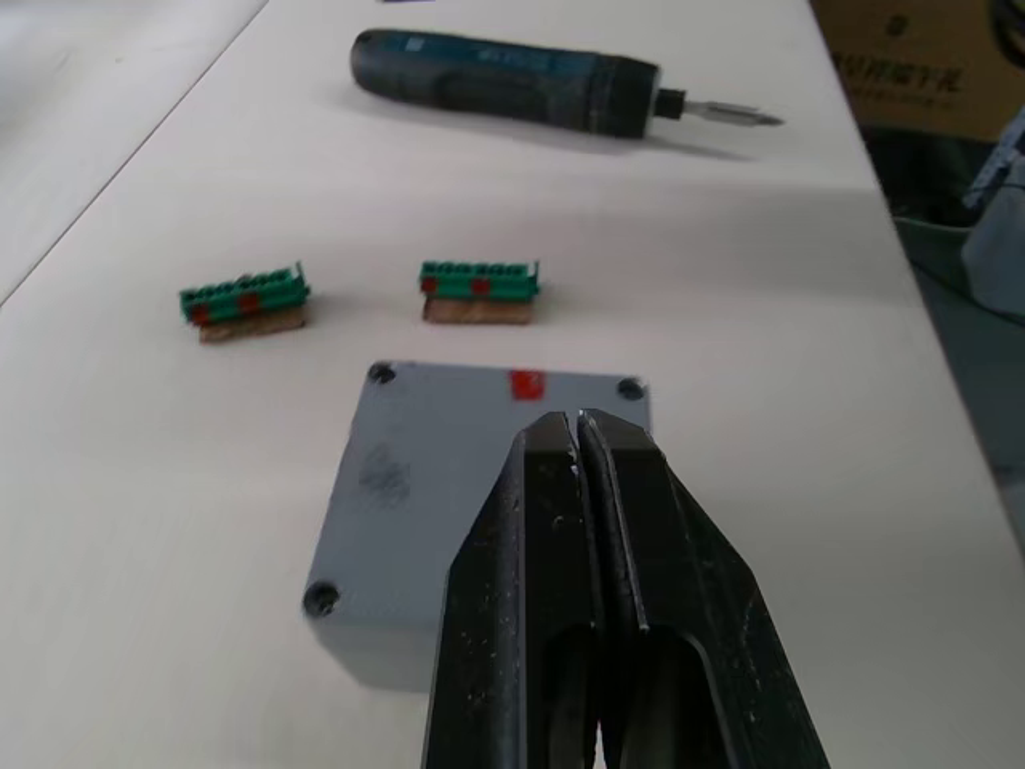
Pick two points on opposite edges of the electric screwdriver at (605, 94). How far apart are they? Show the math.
Physical size ≈ 23.1 cm
Opposite edges: (352, 58), (778, 119)
Size in the image = √((778 - 352)² + (119 - 58)²) = 430 px
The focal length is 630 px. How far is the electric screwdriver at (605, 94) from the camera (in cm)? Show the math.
Depth = focal length · physical size / size in the image = 630 · 23.1 / 430 = 33.8 cm
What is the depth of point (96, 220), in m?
0.295
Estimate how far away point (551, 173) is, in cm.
31.9
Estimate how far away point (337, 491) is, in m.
0.146
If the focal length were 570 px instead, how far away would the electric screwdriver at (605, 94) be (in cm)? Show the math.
Depth = focal length · physical size / size in the image = 570 · 23.1 / 430 = 30.6 cm
